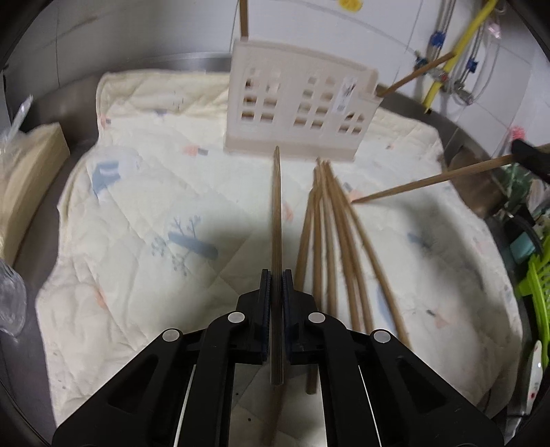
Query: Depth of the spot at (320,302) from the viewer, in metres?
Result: ~0.154 m
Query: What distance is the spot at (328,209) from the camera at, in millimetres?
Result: ~217 mm
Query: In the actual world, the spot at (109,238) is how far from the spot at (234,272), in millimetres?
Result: ~121 mm
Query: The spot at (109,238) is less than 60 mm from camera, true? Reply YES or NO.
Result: NO
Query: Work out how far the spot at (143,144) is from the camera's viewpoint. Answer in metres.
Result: ~0.224 m
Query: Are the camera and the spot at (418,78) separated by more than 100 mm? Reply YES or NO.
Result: YES
